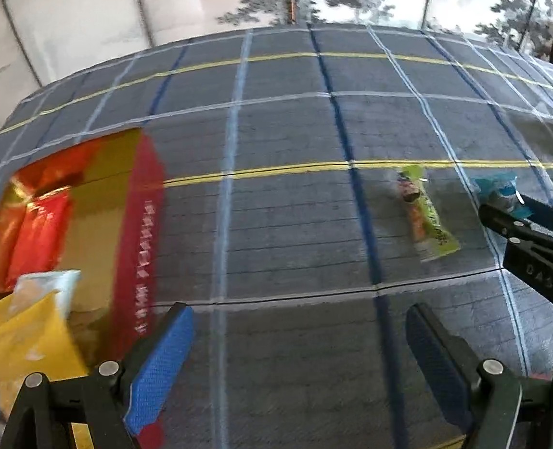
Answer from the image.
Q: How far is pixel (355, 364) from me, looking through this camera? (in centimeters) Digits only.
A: 15.5
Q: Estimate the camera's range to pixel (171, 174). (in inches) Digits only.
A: 9.9
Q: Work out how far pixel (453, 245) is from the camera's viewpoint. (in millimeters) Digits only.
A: 182
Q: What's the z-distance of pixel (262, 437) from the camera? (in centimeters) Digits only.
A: 13.7
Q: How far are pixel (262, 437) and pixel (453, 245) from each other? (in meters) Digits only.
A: 0.177
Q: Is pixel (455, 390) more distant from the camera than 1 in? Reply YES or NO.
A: YES
